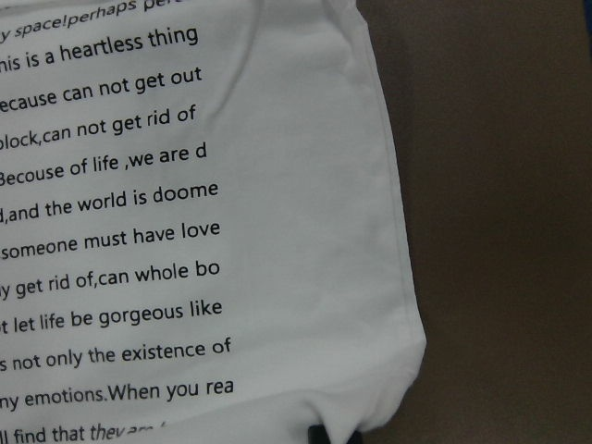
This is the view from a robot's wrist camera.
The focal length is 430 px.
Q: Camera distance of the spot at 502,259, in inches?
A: 8.9 in or so.
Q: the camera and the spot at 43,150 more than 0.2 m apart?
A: yes
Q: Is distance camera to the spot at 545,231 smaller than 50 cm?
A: yes
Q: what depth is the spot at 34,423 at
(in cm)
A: I'd estimate 25.3 cm.
